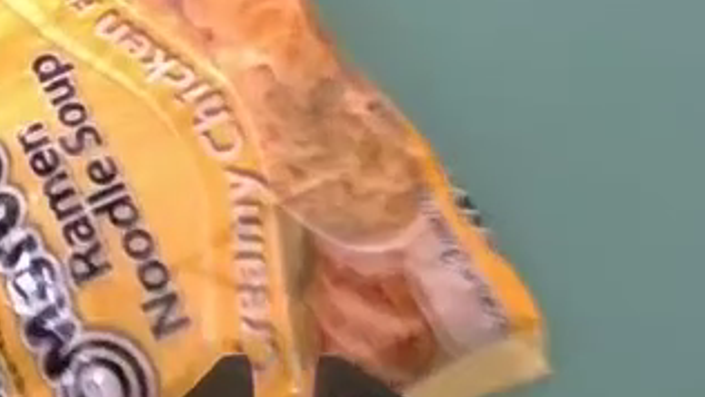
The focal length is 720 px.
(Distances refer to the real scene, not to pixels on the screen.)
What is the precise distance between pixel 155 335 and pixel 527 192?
0.373ft

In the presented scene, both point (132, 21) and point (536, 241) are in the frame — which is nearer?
point (132, 21)

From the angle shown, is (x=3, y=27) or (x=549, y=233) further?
(x=549, y=233)

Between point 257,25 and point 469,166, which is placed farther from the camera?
point 469,166

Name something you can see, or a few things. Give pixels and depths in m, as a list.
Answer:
- yellow Creamy Chicken packet (179, 188): 0.148 m

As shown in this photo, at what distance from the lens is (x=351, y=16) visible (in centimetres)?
22.6

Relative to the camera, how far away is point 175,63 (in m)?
0.162

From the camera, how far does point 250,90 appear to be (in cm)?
16.4

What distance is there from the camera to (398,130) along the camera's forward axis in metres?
0.183

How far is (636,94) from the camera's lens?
0.228 metres

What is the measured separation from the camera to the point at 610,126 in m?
0.221

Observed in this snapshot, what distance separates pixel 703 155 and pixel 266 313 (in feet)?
0.457

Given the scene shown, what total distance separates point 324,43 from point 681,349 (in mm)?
116

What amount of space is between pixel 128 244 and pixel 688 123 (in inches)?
6.47

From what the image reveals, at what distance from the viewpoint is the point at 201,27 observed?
16.9cm

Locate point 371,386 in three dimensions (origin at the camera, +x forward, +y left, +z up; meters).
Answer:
(0.094, -0.002, -0.025)

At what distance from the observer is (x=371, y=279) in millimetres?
163

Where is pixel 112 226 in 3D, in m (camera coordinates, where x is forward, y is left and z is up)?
(0.141, 0.048, -0.005)
